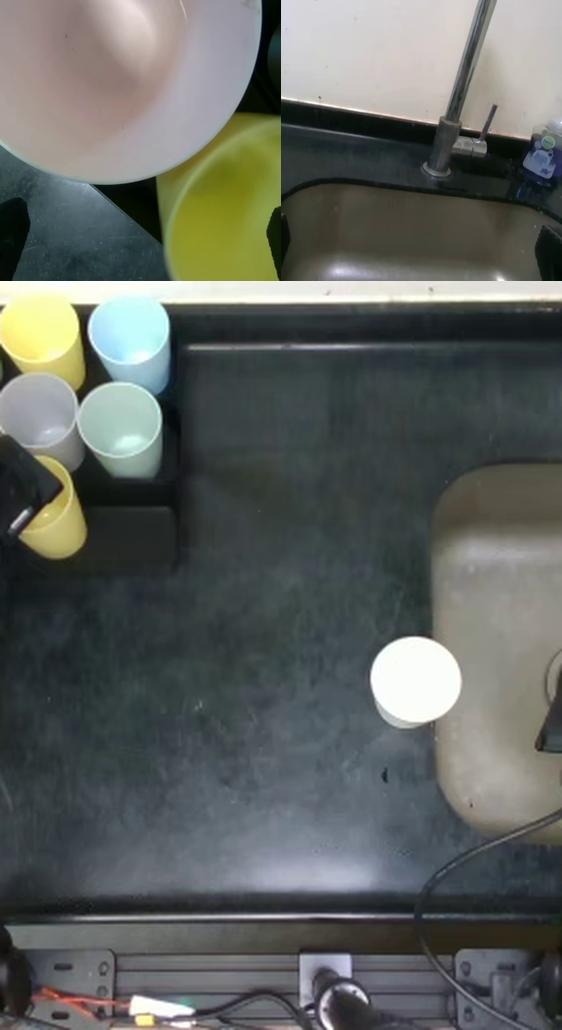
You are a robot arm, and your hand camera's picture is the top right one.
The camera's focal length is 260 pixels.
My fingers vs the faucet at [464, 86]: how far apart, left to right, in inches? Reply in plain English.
That's 2.7 inches right.
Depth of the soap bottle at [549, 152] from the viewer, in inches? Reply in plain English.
Approximately 17.1 inches.
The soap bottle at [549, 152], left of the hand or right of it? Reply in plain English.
It's right for the soap bottle at [549, 152].
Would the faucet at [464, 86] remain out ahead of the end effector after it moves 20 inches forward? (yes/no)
No.
